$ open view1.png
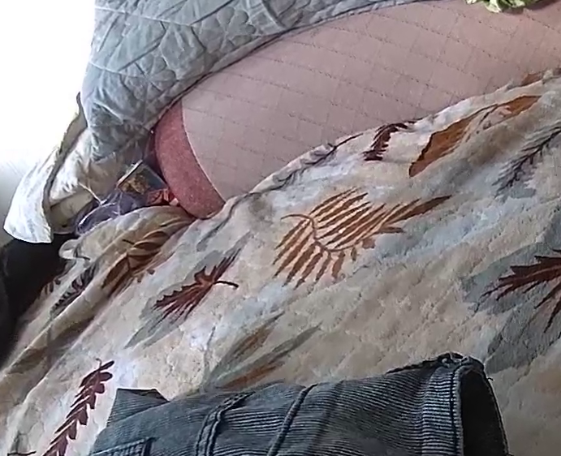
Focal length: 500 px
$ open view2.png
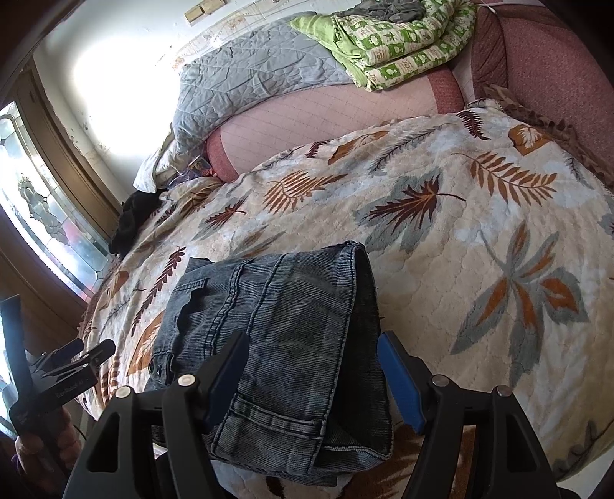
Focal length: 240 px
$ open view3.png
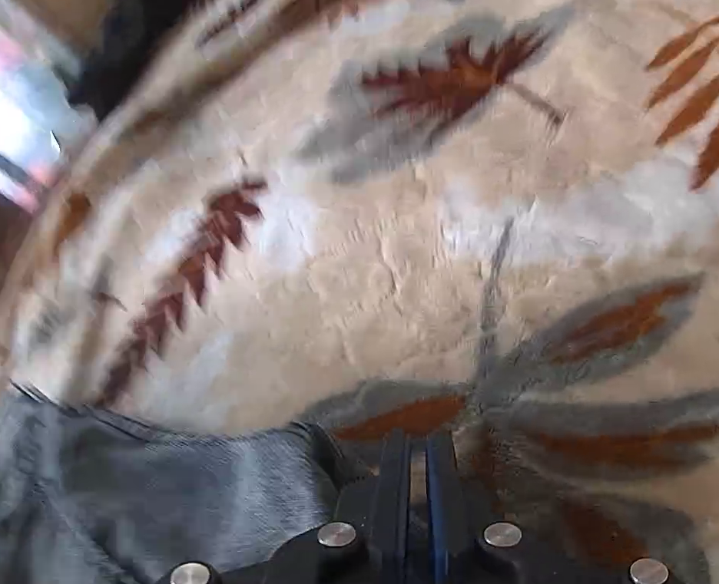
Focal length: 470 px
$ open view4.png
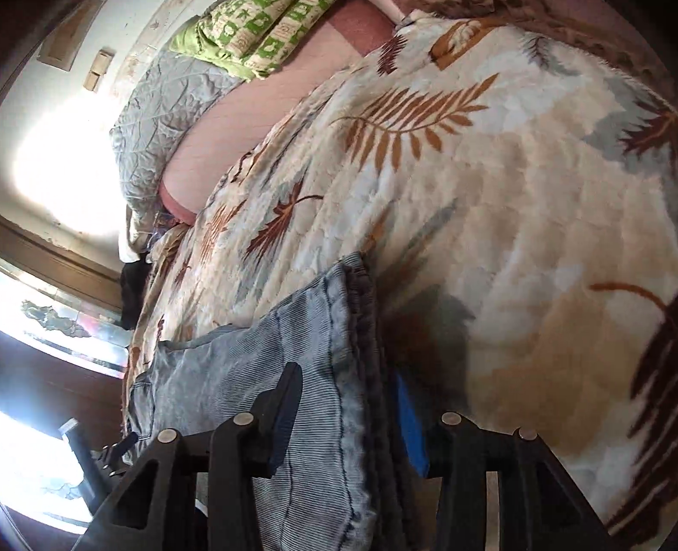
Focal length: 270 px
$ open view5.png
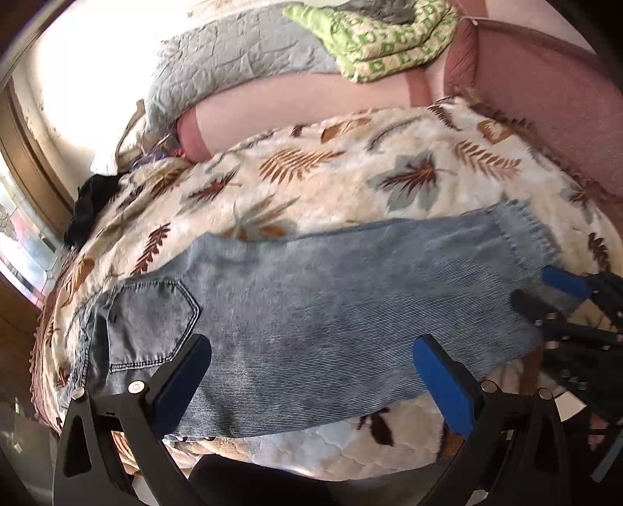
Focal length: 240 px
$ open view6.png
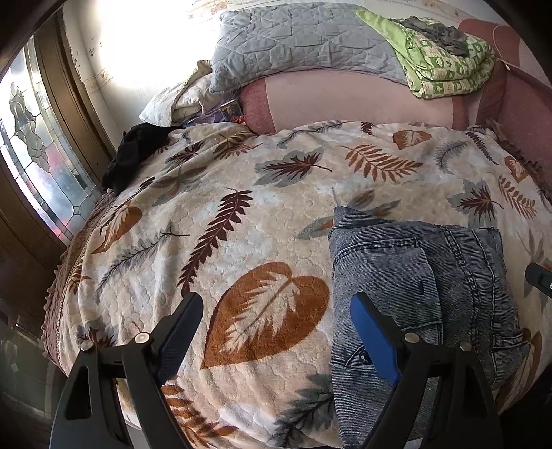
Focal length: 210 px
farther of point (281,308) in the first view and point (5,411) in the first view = Point (5,411) in the first view.
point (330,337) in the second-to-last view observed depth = 191 mm.
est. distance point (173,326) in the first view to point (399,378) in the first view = 331 mm.
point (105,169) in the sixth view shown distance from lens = 856 mm.
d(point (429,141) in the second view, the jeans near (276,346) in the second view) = 431 mm.
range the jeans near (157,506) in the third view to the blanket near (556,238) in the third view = 175 mm.
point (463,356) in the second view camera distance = 142 mm.
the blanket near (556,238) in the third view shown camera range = 155 mm.
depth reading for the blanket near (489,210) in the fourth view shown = 119 mm.
